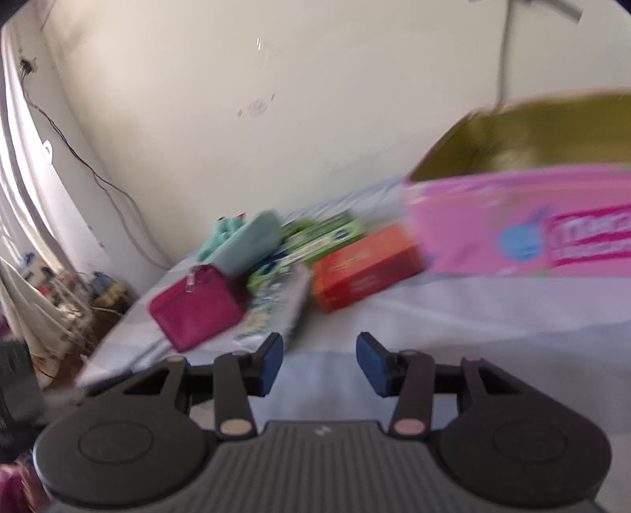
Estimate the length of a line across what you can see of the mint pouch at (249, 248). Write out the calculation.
Physical span ~ 4.4 cm
Endpoints: (235, 233), (260, 261)
Apparent span = sqrt((260 - 235)**2 + (261 - 233)**2) = 38 px
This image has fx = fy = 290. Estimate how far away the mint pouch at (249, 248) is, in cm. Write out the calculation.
Distance from the camera = focal length * physical span / apparent span = 290 * 4.4 / 38 = 33.6 cm
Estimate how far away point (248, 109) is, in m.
0.471
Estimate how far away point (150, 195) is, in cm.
70.8
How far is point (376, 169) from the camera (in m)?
0.473
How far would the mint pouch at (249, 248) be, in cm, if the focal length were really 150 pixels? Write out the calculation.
Distance from the camera = focal length * physical span / apparent span = 150 * 4.4 / 38 = 17.4 cm
